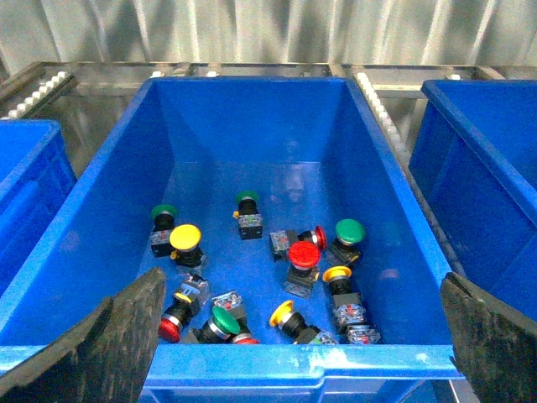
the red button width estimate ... 4.0 cm
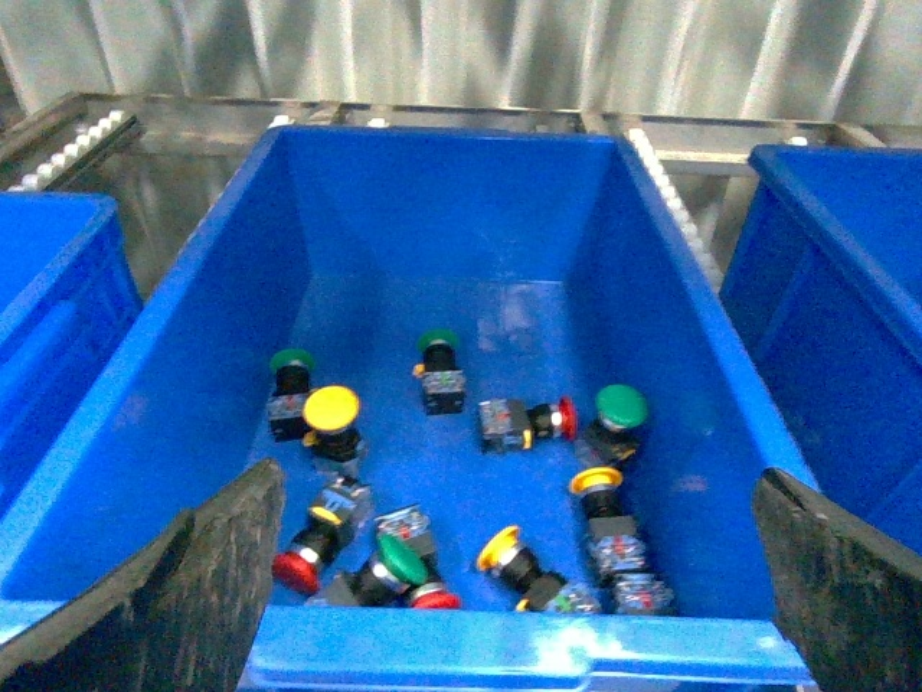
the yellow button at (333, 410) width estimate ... 4.1 cm
